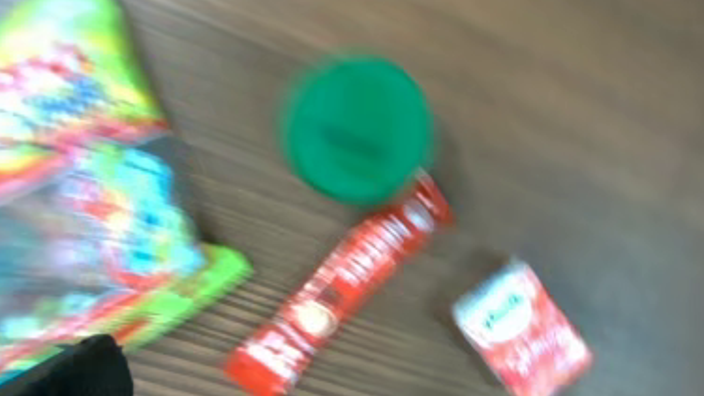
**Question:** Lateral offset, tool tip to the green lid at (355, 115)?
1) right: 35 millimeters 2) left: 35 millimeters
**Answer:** 2) left: 35 millimeters

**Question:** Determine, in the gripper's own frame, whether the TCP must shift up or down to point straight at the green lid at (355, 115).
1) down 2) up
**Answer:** 1) down

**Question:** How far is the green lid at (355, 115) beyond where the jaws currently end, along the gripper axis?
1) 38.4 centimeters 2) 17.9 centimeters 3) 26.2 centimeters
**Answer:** 2) 17.9 centimeters

